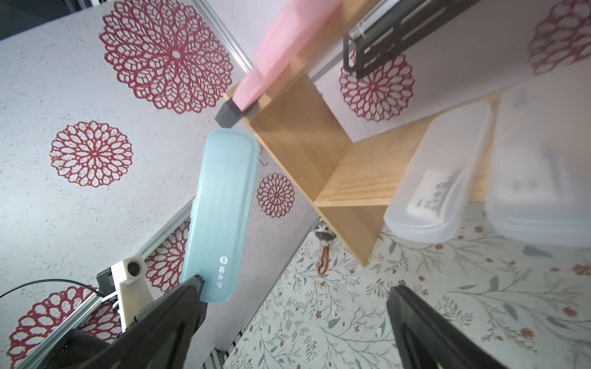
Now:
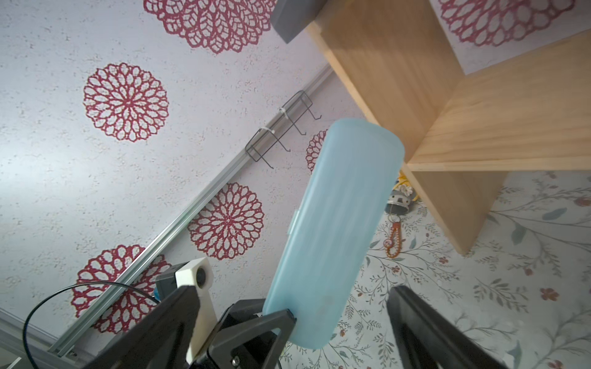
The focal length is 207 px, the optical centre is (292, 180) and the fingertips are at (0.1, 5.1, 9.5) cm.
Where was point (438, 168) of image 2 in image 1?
[329, 204]
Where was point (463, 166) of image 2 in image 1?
[339, 203]
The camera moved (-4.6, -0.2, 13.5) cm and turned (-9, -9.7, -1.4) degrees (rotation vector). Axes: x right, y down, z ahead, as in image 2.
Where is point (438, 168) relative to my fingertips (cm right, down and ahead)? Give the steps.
In image 1: (329, 204)
Lens distortion: small
Corrected for the turn = (329, 204) rotated by (9, 9.7, 1.4) degrees = (366, 173)
Disparity in x = 366 - 438 = -72 px
Pixels from centre = 366 - 292 = 74 px
Depth = (focal length × move right - pixels from centre × move ahead) / disparity = (207 × (-4.6) - 74 × 13.5) / (-72) = (-952.2 - 999) / (-72) = -1951.2 / (-72) = 27.1 cm
Right of the camera = (x - centre x) × depth / focal length = (438 - 292) × 27.1 / 207 = 19.1 cm
Down from the camera = (y - centre y) × depth / focal length = (168 - 180) × 27.1 / 207 = -1.6 cm
From the fingertips = (right, down, depth) - fingertips = (19.1, -1.6, 27.1) - (0.1, 5.1, 9.5) = (19.0, -6.7, 17.6) cm
Is that point where the fingertips would close? no
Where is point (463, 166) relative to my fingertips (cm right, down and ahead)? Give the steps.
In image 1: (339, 203)
Lens distortion: small
Corrected for the turn = (339, 203) rotated by (9, 9.7, 1.4) degrees = (377, 172)
Disparity in x = 377 - 463 = -86 px
Pixels from centre = 377 - 292 = 85 px
Depth = (focal length × move right - pixels from centre × move ahead) / disparity = (207 × (-4.6) - 85 × 13.5) / (-86) = (-952.2 - 1147.5) / (-86) = -2099.7 / (-86) = 24.4 cm
Right of the camera = (x - centre x) × depth / focal length = (463 - 292) × 24.4 / 207 = 20.2 cm
Down from the camera = (y - centre y) × depth / focal length = (166 - 180) × 24.4 / 207 = -1.7 cm
From the fingertips = (right, down, depth) - fingertips = (20.2, -1.7, 24.4) - (0.1, 5.1, 9.5) = (20.1, -6.8, 14.9) cm
Is that point where the fingertips would close? no
